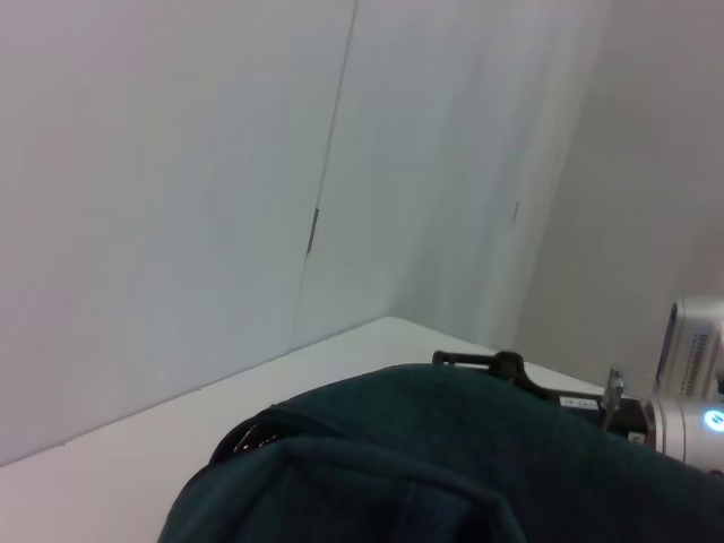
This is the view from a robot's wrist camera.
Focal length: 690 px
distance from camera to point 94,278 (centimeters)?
41.4 cm.

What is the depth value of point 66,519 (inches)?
14.5 in.

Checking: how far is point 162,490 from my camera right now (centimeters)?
41.1 cm.

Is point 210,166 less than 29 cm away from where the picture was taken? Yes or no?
No.

